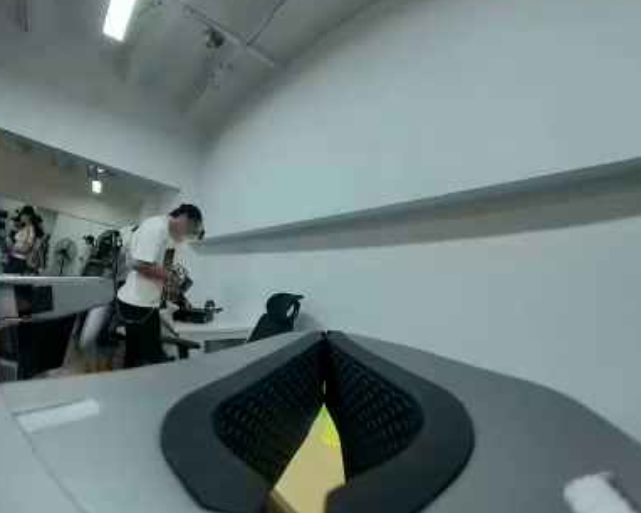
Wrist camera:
How far apart are the surface at x=378, y=334 and the surface at x=125, y=134 in real space, point to point? 10.9 feet
For the surface at x=408, y=121 and the surface at x=338, y=200, which is farther from the camera? The surface at x=338, y=200
What depth does the camera see the surface at x=130, y=146 at? 7.9 feet
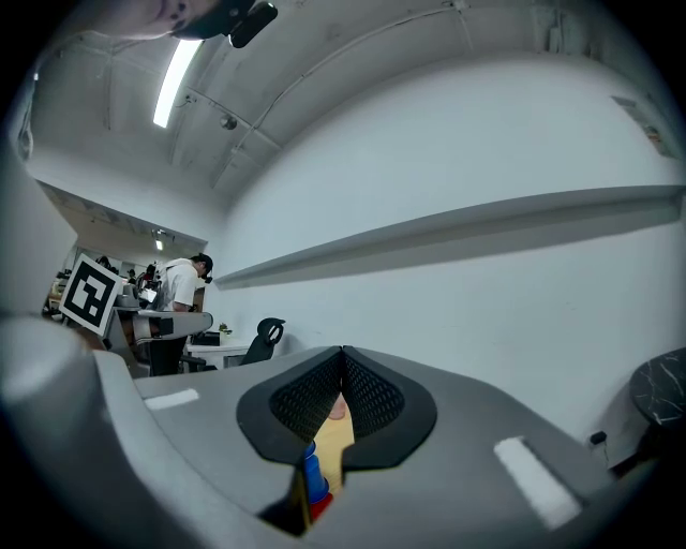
How far apart are the surface at x=241, y=188 and the surface at x=207, y=252 in real space, point to point? 4.2 feet
For the surface at x=241, y=188 and the surface at x=374, y=187, which is farther from the camera? The surface at x=241, y=188
What depth does the camera see the surface at x=344, y=305 at? 2.9 feet
